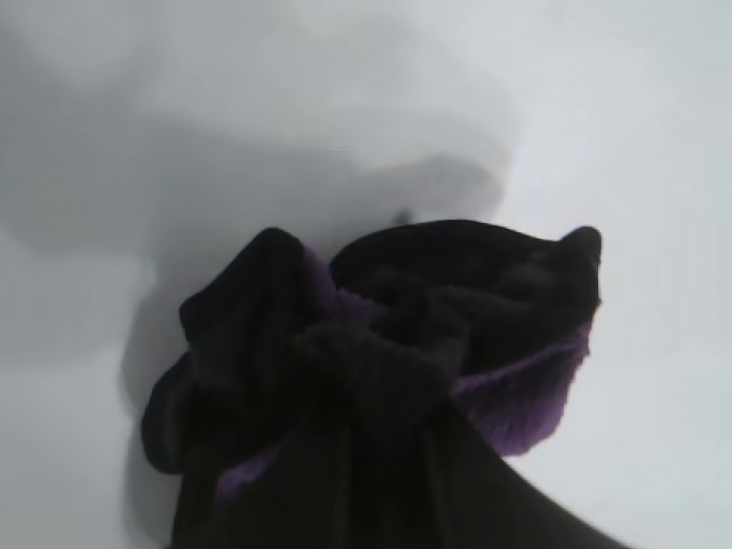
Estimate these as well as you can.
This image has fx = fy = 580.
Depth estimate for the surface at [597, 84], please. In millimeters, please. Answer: 190
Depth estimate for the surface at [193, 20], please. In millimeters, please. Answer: 155
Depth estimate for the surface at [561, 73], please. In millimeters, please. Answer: 188
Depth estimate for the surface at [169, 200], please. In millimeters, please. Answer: 163
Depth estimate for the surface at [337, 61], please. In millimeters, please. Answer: 166
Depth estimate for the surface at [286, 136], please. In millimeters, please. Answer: 166
